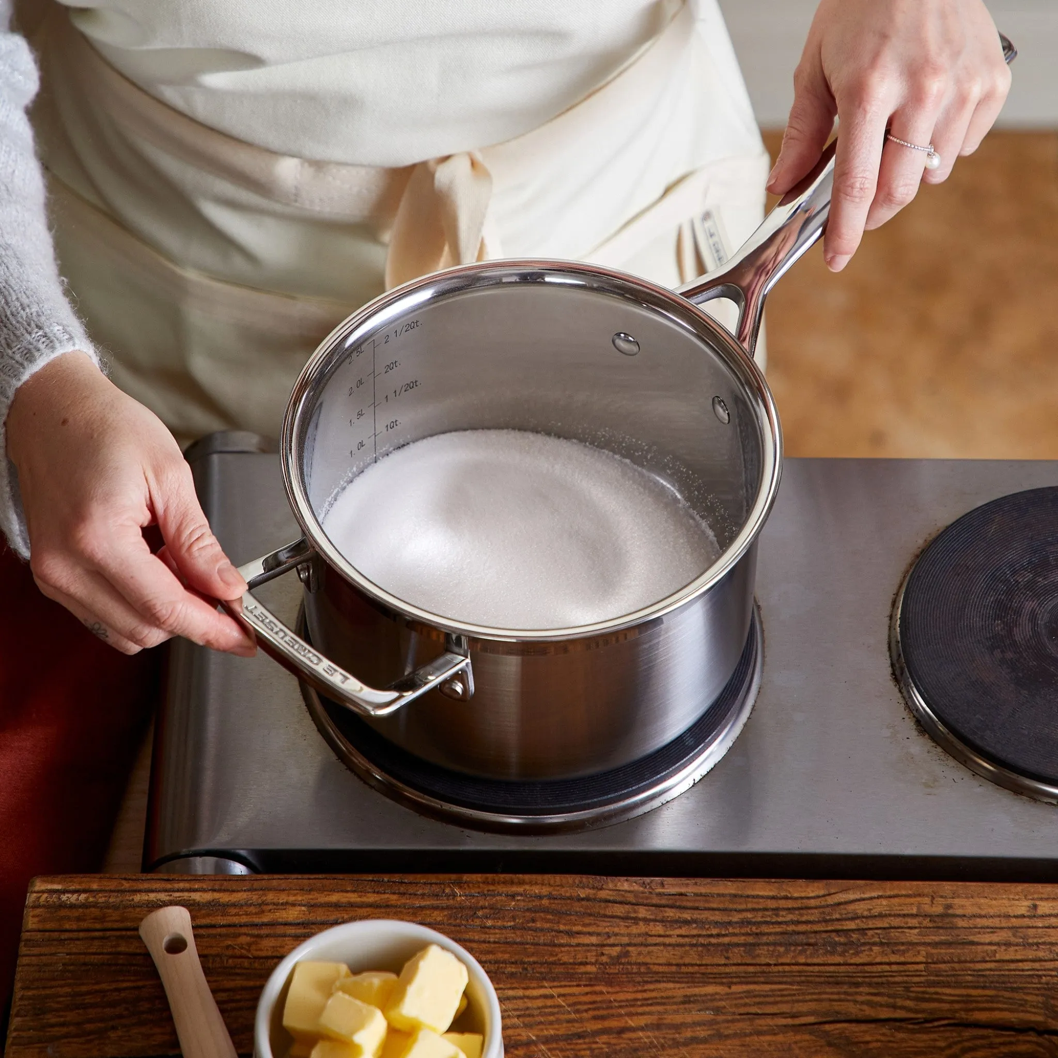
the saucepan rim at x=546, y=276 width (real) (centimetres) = 20.8
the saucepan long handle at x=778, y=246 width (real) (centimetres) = 2.2
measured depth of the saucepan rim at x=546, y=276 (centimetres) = 80.9
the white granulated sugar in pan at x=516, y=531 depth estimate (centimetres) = 81.7
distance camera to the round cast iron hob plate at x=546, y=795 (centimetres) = 76.6
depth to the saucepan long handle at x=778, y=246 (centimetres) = 82.9
